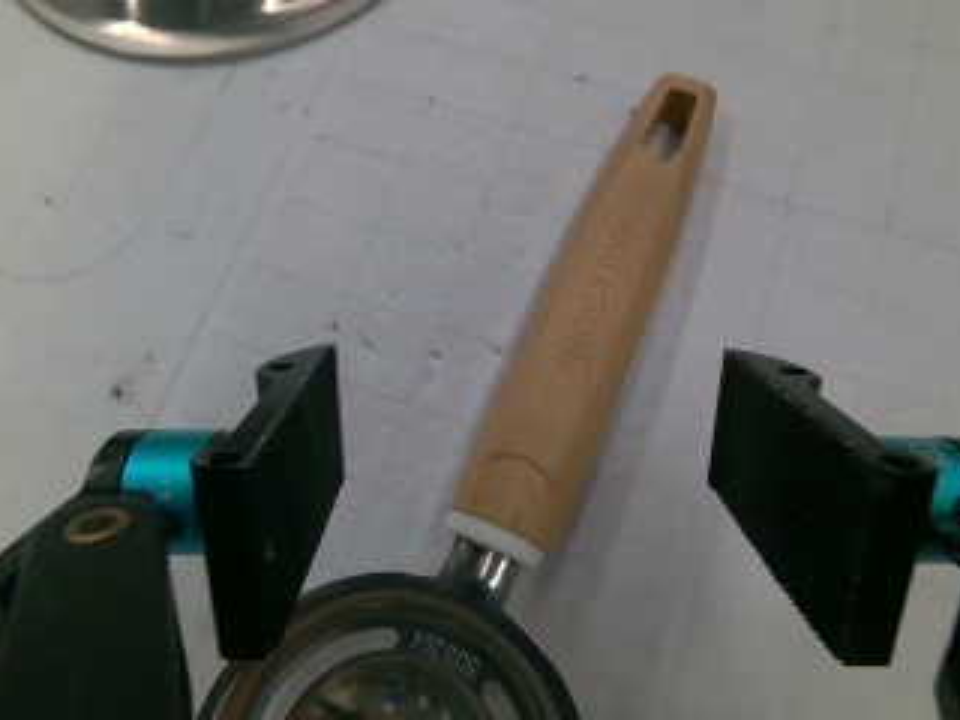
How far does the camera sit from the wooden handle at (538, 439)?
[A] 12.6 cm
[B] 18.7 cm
A

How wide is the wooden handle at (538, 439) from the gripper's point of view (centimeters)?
2.3 cm.

